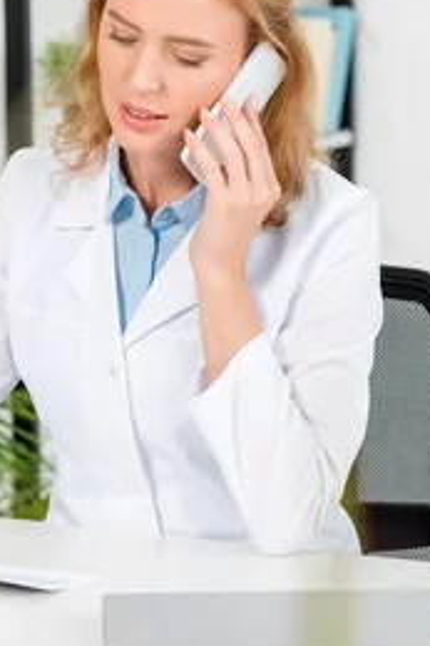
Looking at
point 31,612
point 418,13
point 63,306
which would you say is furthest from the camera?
point 418,13

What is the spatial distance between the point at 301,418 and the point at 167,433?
0.15 m

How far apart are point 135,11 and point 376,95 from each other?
10.2ft

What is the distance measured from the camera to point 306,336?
309 cm

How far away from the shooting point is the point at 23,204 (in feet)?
10.8

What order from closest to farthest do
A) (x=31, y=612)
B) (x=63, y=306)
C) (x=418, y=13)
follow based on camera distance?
1. (x=31, y=612)
2. (x=63, y=306)
3. (x=418, y=13)

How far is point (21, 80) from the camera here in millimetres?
5395

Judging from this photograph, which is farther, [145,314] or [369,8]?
[369,8]

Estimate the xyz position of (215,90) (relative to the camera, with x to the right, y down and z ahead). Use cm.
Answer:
(0, -19, 314)

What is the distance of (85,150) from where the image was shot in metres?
3.32

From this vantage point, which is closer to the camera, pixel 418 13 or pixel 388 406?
pixel 388 406

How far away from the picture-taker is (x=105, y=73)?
3.15m

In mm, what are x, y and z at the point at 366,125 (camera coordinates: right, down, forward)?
(252, -328, 6242)

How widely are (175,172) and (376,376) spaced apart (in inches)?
17.9

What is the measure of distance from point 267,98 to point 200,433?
1.00ft

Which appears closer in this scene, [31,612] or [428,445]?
[31,612]

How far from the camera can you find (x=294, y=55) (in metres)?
3.24

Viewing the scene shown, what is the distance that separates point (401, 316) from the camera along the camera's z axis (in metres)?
3.59

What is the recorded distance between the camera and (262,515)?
2.94 meters

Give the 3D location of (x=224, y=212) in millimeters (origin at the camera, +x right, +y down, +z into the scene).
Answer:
(8, -88, 3005)

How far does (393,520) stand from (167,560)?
27.3 inches

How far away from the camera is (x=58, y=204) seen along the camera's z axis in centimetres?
326

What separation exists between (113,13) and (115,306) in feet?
0.81
